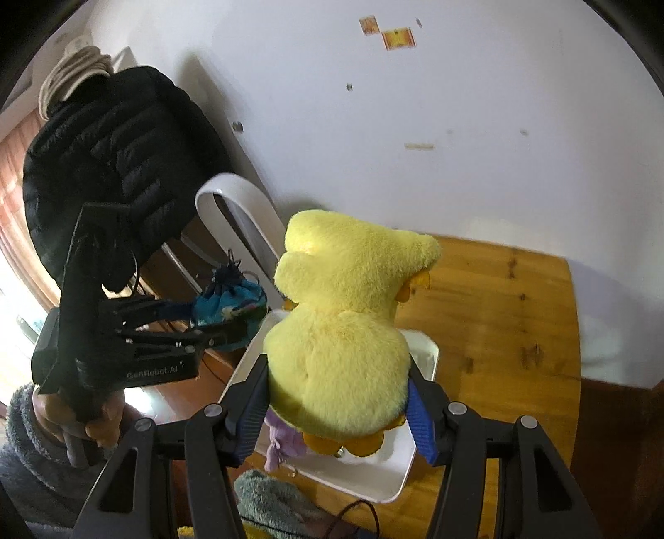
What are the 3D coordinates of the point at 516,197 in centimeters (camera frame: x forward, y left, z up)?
(41.9, -39.0, 20.0)

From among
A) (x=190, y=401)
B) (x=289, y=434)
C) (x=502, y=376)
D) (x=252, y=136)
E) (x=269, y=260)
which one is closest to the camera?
(x=289, y=434)

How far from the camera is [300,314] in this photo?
0.102 m

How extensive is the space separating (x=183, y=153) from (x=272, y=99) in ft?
0.940

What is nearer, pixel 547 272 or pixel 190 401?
pixel 547 272

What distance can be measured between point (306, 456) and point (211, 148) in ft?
2.625

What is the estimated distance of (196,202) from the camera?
564mm

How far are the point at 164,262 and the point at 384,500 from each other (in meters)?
0.819

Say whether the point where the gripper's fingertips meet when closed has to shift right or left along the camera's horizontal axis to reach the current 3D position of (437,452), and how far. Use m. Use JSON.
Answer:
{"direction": "right", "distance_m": 0.029}

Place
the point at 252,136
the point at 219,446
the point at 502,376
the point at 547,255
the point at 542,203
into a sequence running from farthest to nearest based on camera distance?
the point at 252,136 > the point at 547,255 > the point at 542,203 > the point at 502,376 > the point at 219,446

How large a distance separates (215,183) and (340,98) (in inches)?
13.67

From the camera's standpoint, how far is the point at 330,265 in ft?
0.351

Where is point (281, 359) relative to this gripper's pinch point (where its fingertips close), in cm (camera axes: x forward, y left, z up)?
(-3.5, 2.2, 1.0)

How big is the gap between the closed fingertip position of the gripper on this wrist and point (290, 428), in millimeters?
206

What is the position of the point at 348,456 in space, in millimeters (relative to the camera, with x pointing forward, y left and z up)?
(331, -21, -254)

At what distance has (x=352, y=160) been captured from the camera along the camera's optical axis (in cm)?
56.7

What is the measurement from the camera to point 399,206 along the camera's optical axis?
60.4cm

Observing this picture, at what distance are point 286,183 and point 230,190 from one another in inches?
10.03

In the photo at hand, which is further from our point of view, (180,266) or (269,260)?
(269,260)

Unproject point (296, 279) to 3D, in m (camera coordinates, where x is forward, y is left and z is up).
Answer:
(0.104, 0.015, 0.004)

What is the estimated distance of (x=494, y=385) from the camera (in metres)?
0.333

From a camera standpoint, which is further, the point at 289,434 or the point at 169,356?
the point at 289,434

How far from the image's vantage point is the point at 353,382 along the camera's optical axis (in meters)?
0.088

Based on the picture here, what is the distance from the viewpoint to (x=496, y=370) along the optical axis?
34.8 centimetres

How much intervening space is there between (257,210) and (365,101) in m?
0.346

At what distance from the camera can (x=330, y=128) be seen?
20.44 inches

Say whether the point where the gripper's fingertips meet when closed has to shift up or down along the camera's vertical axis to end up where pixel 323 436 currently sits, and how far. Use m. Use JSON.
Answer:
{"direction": "down", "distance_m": 0.023}
